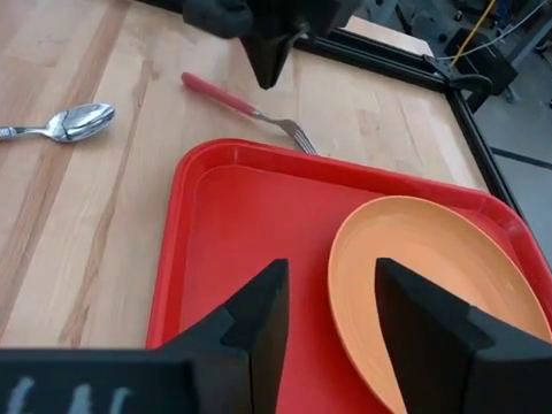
Taking the spot at pixel (196, 282) as the reference, how far behind it is the spot at pixel (23, 92) in depth?
A) 0.059 m B) 0.031 m
-> A)
Which one is deeper in the image, the spot at pixel (280, 186) or the spot at pixel (220, 338)?
A) the spot at pixel (280, 186) B) the spot at pixel (220, 338)
-> A)
how much farther is the spot at pixel (534, 221) compared to the spot at pixel (464, 396)
A) 5.343 m B) 3.791 m C) 2.690 m D) 1.908 m
-> D)
Estimate the distance between the camera and the spot at pixel (114, 261).
A) 1.404 m B) 0.652 m C) 0.302 m D) 3.027 m
-> C)
